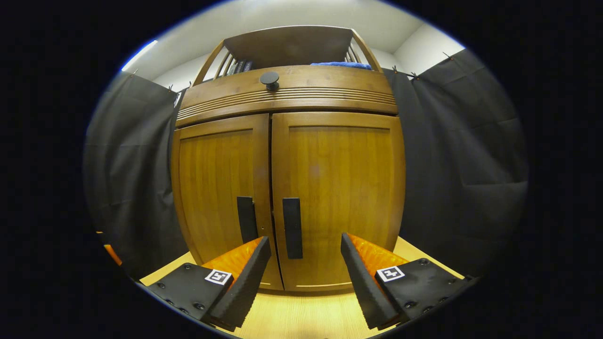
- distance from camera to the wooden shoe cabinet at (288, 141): 28.4 cm
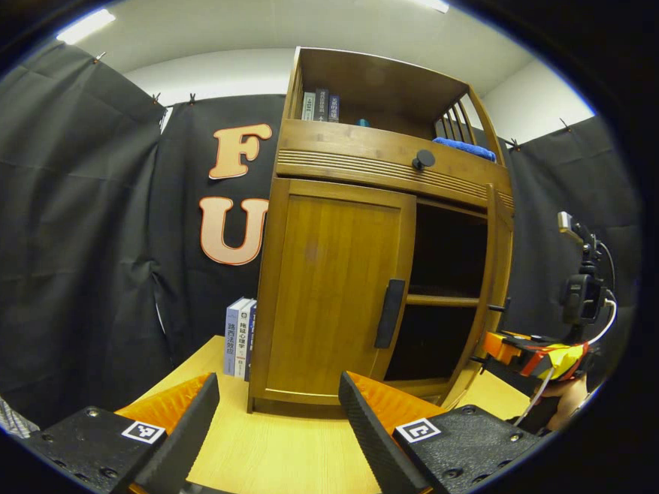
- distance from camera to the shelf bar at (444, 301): 46.5 cm
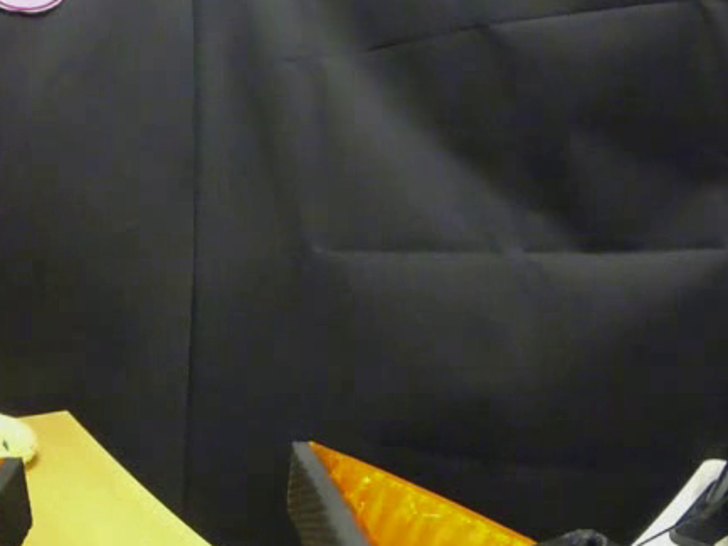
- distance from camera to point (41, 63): 81.1 cm
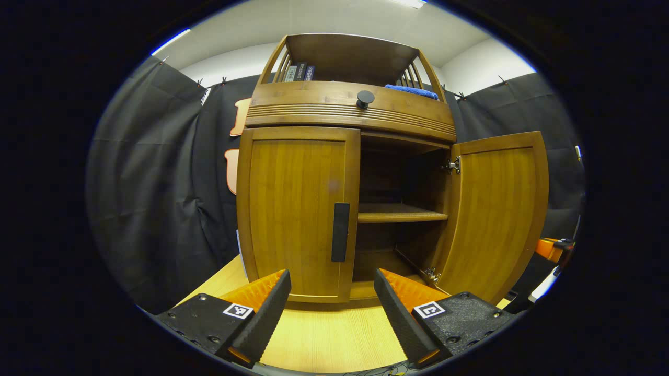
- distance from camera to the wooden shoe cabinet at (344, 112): 34.9 cm
